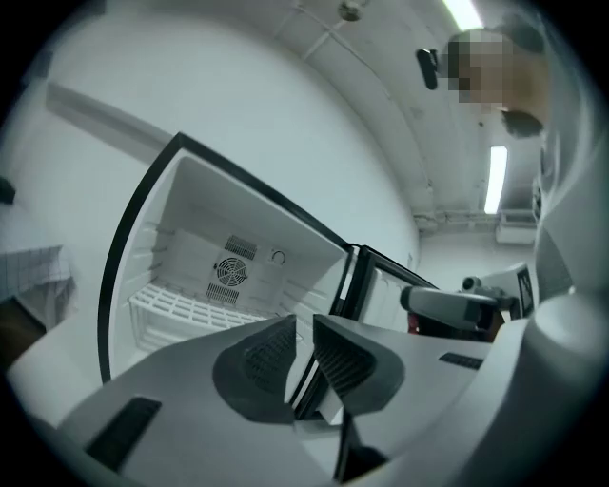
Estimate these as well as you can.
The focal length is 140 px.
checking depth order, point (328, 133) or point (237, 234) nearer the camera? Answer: point (237, 234)
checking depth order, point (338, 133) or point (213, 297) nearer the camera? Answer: point (213, 297)
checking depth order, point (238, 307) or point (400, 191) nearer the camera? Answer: point (238, 307)
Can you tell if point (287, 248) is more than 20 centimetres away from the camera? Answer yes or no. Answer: Yes.
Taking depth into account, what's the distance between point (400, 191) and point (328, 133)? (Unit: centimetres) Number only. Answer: 171.7
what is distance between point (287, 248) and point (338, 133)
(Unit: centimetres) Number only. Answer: 130.7
